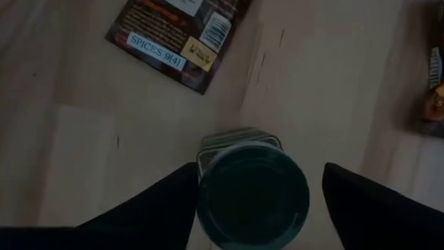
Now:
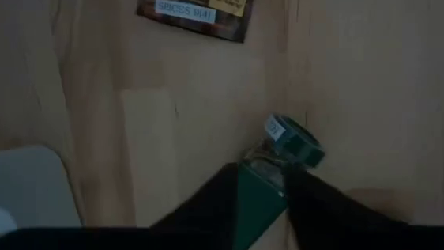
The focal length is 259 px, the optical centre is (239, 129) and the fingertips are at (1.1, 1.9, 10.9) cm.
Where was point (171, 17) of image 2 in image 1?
[141, 53]
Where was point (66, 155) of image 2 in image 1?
out of view
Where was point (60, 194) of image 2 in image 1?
out of view
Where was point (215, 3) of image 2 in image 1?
[187, 53]
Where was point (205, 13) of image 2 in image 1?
[175, 60]
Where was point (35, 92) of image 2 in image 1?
out of view
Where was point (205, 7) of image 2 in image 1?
[176, 54]
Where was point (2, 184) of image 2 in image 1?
out of view
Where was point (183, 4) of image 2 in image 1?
[157, 45]
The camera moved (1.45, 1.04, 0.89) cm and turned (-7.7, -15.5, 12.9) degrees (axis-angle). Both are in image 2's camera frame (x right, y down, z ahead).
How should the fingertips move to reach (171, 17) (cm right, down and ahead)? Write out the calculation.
Same point in image 1: (141, 53)
Lens distortion: small
With the camera's turn undone = (141, 53) rotated by (7.7, 15.5, -12.9) degrees = (195, 36)
Disparity in x = 195 - 171 = 24 px
Pixels from centre = 195 - 239 = -44 px
Depth = (focal length × move right - pixels from centre × move ahead) / disparity = (259 × 1.45 - (-44) × 0.89) / 24 = (375.55 - (-39.16)) / 24 = 414.71 / 24 = 17.3 cm
Right of the camera = (x - centre x) × depth / focal length = (171 - 239) × 17.3 / 259 = -4.5 cm
Down from the camera = (y - centre y) × depth / focal length = (17 - 129) × 17.3 / 259 = -7.5 cm
Offset = (right, down, depth) - fingertips = (-4.5, -7.5, 17.3) - (1.1, 1.9, 10.9) = (-5.6, -9.4, 6.4) cm
Would the fingertips close on that exact spot? no
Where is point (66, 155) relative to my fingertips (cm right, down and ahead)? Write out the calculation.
Same point in image 1: out of view, so can't triangulate
Estimated depth ≈ 22.8 cm
Right of the camera ≈ -15.4 cm
Down from the camera ≈ 2.3 cm
Offset = (right, down, depth) - fingertips = (-15.4, 2.3, 22.8) - (1.1, 1.9, 10.9) = (-16.5, 0.4, 11.9) cm
Would the fingertips close on that exact spot? no
